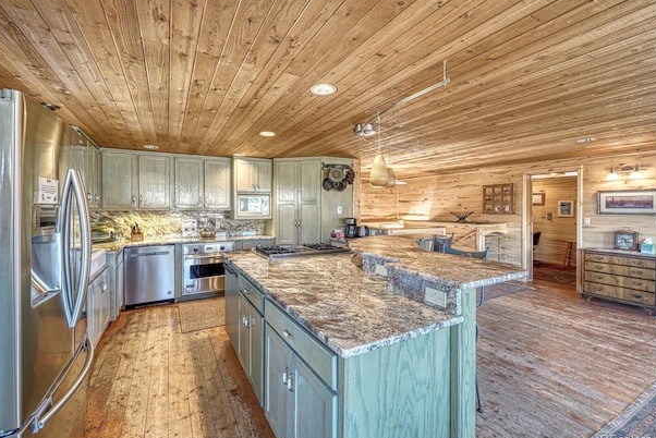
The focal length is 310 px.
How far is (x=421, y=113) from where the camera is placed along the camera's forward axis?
2.78m

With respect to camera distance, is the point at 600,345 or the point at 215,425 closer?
the point at 215,425

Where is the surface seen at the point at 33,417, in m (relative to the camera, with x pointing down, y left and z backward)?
(0.73, 1.08, -1.10)

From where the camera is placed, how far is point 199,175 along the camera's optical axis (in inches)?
193

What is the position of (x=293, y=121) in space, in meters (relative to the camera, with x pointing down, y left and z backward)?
(-0.97, 0.34, -3.00)

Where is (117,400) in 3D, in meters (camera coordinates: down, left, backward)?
(1.32, 1.54, -2.21)

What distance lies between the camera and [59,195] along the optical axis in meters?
1.28

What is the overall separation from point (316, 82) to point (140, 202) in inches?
146

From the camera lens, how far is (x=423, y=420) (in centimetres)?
137

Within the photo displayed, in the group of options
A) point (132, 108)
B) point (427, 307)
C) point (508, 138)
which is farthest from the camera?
point (508, 138)

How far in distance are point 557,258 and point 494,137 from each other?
570 centimetres

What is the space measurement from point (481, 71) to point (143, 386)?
334 cm

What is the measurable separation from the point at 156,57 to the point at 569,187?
892cm

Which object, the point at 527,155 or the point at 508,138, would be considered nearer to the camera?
the point at 508,138

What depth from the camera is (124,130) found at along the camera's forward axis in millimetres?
3335

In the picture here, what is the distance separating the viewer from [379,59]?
69.5 inches

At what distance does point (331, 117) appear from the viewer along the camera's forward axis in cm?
287

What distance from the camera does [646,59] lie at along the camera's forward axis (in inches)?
70.8

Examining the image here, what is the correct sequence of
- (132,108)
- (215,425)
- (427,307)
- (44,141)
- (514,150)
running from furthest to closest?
1. (514,150)
2. (132,108)
3. (215,425)
4. (427,307)
5. (44,141)

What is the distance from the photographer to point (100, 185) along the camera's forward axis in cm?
421

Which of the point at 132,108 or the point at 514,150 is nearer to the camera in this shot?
the point at 132,108

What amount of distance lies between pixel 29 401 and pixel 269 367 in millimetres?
1053

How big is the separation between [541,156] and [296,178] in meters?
4.01
